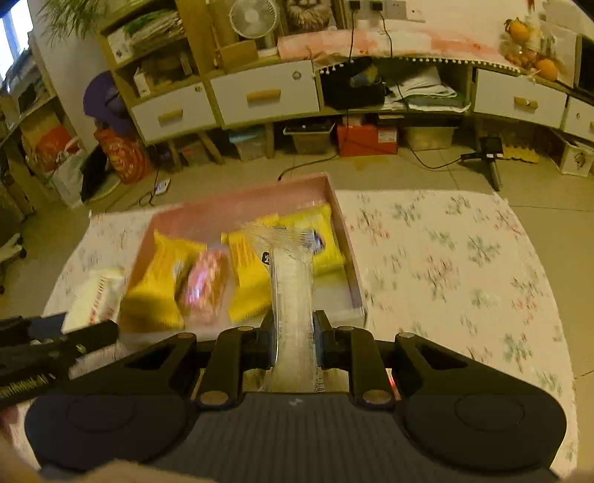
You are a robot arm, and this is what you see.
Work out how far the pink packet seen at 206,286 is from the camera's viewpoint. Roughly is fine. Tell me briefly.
Roughly 0.28 m from the viewpoint.
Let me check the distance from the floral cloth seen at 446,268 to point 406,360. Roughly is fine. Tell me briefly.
About 0.24 m, straight-line.
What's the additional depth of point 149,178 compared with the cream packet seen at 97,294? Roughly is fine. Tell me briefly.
Around 1.06 m deeper.
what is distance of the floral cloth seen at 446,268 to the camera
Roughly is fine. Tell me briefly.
Maybe 0.28 m.
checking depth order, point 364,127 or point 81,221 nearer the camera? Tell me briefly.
Point 364,127 is the nearer one.
